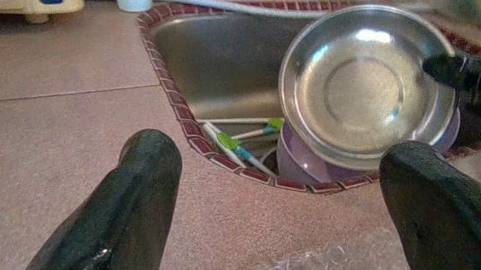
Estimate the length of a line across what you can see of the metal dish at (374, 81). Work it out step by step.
Physical span ≈ 16.1 cm
Edge pixels: (287, 119), (451, 48)
Span in the image = √((451 - 287)² + (119 - 48)²) = 179 px
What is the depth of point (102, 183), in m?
0.07
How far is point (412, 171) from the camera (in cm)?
8.5
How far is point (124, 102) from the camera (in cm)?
24.6
